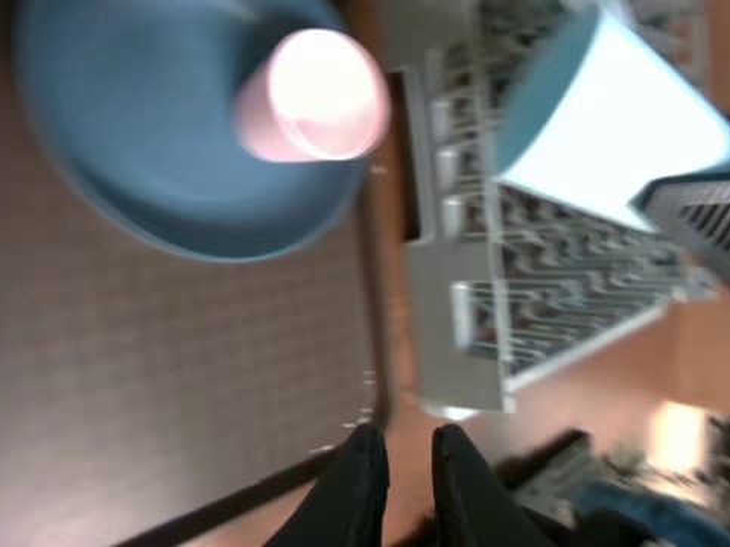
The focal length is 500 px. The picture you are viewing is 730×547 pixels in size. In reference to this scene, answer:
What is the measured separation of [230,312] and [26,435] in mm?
131

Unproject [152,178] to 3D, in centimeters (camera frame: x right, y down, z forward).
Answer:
(-13.3, -6.0, 32.2)

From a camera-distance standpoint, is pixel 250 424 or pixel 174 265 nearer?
pixel 174 265

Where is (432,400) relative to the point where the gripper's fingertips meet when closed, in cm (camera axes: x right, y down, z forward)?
(5.6, 8.3, 35.6)

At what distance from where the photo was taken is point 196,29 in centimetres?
33.4

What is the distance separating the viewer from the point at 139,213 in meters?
0.300

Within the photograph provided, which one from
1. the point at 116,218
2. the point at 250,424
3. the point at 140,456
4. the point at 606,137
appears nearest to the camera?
the point at 606,137

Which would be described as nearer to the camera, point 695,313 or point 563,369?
point 563,369

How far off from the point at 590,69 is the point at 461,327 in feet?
0.907

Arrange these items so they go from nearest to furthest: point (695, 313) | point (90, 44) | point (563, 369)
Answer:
point (90, 44) < point (563, 369) < point (695, 313)

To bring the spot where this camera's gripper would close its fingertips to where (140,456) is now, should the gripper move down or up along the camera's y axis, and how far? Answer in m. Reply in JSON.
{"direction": "down", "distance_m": 0.081}

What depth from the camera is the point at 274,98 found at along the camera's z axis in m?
0.278

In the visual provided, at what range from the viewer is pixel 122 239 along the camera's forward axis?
0.313m

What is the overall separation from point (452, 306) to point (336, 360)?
4.18 inches

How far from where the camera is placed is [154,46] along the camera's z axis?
0.320m

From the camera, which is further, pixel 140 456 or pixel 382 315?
pixel 382 315

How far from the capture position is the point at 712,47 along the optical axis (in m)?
0.735

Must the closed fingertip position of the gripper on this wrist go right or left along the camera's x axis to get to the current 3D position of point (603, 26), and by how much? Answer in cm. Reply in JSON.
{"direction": "right", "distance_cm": 7.5}

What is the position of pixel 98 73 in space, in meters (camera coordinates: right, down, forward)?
(-0.156, -0.117, 0.300)

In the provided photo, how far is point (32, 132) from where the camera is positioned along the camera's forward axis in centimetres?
28.7

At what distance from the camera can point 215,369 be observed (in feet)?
1.140

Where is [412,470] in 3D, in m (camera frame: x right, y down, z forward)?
(0.046, 0.186, 0.462)

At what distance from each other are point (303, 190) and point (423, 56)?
151mm

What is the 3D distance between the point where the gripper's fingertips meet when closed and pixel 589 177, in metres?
0.141

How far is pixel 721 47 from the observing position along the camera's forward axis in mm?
726

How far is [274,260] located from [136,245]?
0.093m

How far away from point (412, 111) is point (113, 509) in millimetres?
355
